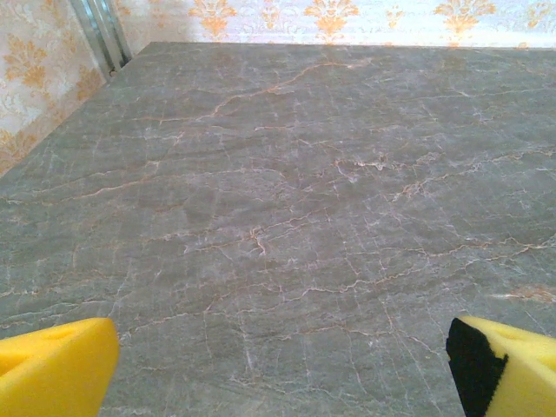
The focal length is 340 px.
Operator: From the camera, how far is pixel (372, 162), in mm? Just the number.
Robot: 258
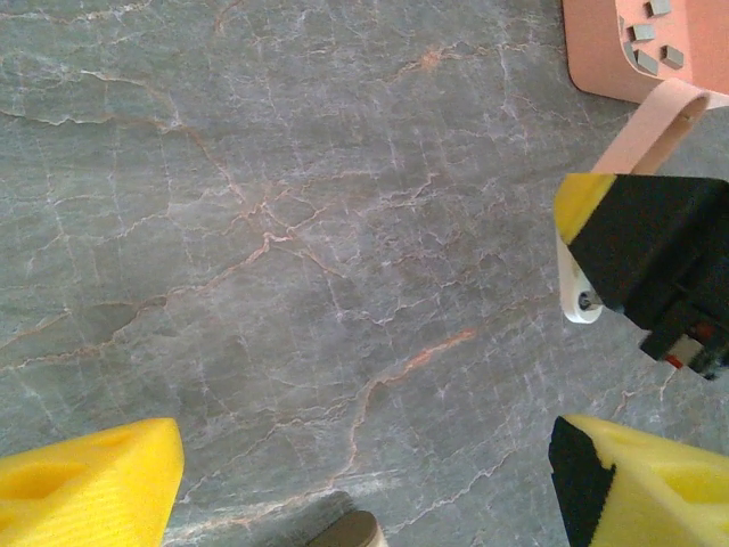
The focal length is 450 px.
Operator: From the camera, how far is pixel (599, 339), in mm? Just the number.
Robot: 325
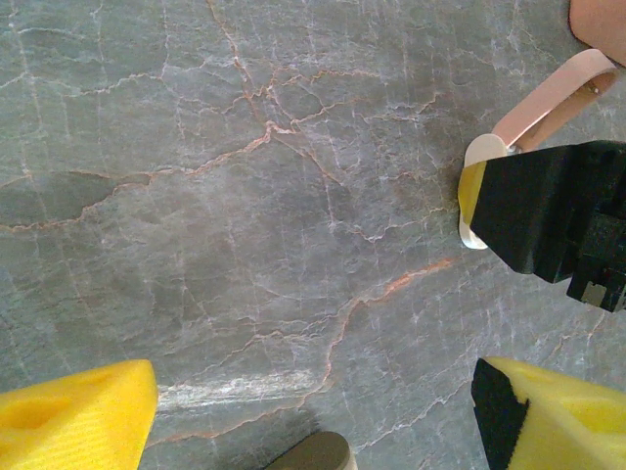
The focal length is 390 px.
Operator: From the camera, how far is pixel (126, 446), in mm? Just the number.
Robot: 82
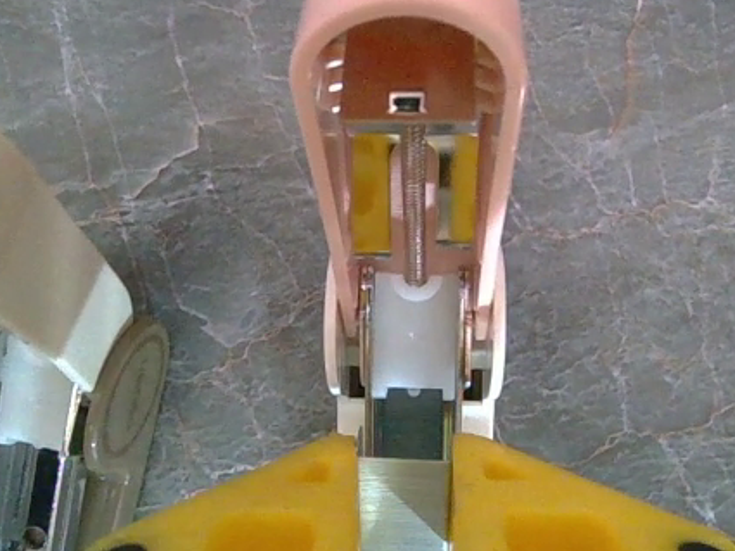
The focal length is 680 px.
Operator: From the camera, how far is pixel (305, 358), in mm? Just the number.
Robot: 129
